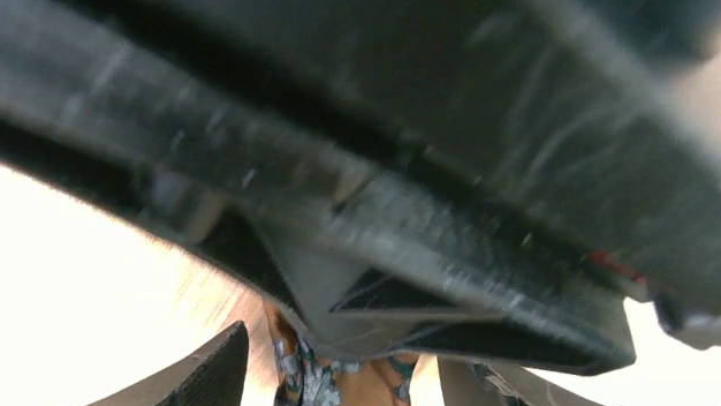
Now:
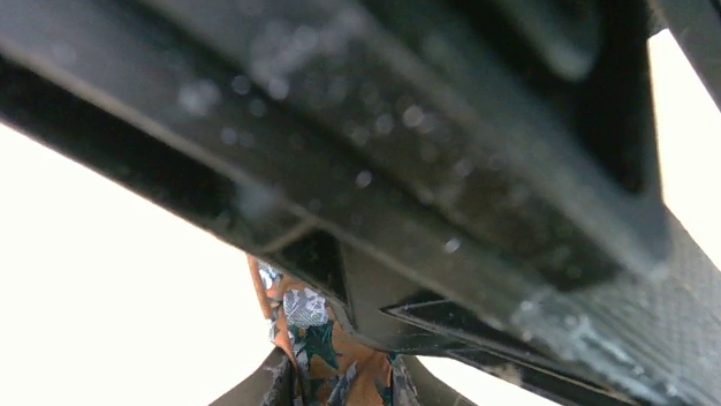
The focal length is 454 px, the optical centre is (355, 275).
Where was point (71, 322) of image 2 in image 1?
[93, 262]
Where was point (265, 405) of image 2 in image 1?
on the gripper
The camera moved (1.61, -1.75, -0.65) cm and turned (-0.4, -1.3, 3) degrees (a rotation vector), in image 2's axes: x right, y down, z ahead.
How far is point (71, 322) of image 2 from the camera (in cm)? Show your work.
Same point in image 1: (93, 262)
Lens distortion: small
Corrected for the turn = (93, 262) rotated by (0.4, 1.3, -3) degrees = (106, 272)
Parallax in y = 272 − 322 = -50 px
Pixels from centre = 272 − 275 = -3 px
Depth = (focal length × move down − pixels from centre × move ahead) / parallax = (454 × (-1.75) − (-3) × (-0.65)) / (-50) = (-794.5 − 1.95) / (-50) = -796.45 / (-50) = 15.9 cm
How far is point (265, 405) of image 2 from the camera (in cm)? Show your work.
Same point in image 1: it moves with the camera, so can't triangulate
Depth ≈ 8.1 cm
